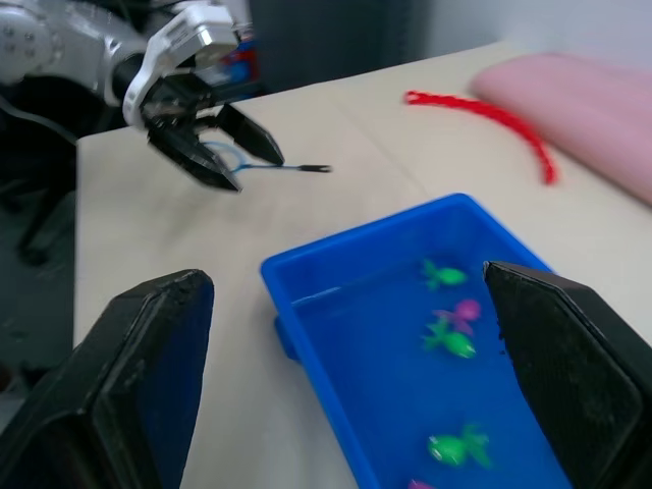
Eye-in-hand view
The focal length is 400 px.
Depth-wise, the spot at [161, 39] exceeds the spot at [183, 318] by 21.0cm.
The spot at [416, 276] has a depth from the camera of 35.1cm.
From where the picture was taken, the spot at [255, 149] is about 36.1cm away.
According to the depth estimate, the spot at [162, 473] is 6.3cm from the camera.
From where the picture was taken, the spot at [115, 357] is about 5.8cm away.
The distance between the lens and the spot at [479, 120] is 59.3cm.
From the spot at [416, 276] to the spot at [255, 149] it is 18.4cm.
